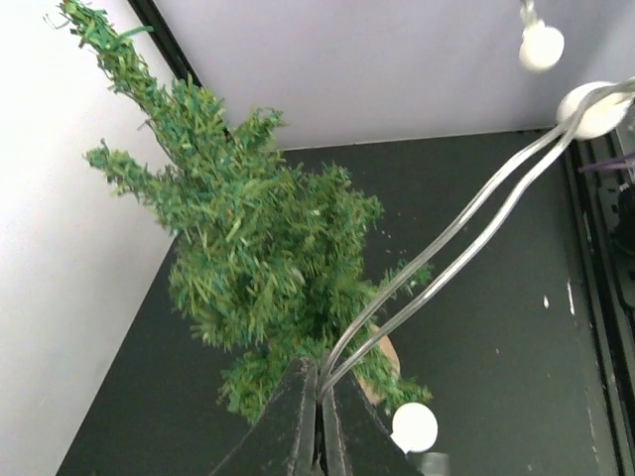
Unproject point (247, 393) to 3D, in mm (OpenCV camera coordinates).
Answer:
(-61, 131, 332)

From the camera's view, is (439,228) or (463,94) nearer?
(439,228)

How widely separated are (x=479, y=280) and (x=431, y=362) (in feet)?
0.464

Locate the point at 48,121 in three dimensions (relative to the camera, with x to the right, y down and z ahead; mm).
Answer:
(-395, -174, 560)

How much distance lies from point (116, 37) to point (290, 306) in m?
0.197

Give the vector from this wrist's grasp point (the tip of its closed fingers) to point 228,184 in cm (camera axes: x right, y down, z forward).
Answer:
(-5.5, -6.7, 14.1)

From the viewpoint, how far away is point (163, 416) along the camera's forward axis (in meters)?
0.576

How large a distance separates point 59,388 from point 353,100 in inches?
28.41

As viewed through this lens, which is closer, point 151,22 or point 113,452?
point 113,452

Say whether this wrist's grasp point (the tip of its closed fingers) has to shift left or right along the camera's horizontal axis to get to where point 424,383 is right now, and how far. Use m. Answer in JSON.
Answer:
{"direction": "right", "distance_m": 0.135}

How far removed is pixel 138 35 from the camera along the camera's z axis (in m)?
0.714

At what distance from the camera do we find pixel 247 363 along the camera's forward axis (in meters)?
0.346

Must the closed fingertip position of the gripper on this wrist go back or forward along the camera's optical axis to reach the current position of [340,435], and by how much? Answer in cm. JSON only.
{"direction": "back", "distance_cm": 3.9}

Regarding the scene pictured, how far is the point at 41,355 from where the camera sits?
0.552 m

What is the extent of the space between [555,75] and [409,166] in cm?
28.8

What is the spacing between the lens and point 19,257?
20.69 inches

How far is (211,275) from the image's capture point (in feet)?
0.812

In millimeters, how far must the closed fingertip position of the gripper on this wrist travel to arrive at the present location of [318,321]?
212

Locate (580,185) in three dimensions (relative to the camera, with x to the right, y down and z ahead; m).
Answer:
(0.409, -0.086, 0.601)

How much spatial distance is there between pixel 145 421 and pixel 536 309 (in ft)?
1.911

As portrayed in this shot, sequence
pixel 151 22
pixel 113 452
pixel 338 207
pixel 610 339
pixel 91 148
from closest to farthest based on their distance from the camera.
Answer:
pixel 338 207 < pixel 610 339 < pixel 113 452 < pixel 91 148 < pixel 151 22

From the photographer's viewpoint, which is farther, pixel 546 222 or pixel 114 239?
pixel 114 239

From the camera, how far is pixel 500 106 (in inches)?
28.95

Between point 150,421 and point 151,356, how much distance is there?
108 mm

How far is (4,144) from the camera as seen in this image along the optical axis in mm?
508

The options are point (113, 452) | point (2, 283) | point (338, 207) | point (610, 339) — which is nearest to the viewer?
point (338, 207)

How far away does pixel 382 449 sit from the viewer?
0.053m
